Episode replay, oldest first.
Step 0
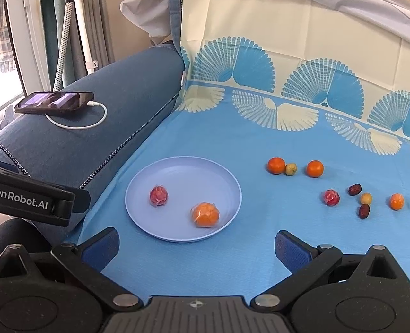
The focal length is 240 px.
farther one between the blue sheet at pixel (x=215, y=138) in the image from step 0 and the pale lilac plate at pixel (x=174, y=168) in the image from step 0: The blue sheet.
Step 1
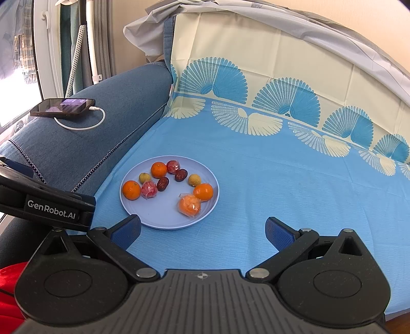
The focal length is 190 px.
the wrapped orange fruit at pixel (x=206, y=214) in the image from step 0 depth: 14.5 inches.
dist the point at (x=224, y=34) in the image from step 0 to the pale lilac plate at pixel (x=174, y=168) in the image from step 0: 18.8 inches.
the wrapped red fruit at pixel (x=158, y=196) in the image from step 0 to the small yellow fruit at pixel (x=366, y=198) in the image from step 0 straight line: 16.1 inches.
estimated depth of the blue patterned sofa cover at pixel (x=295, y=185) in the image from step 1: 17.6 inches.
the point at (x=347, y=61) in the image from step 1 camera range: 19.5 inches.
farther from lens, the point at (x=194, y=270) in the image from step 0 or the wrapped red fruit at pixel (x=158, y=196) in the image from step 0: The wrapped red fruit at pixel (x=158, y=196) in the image from step 0.
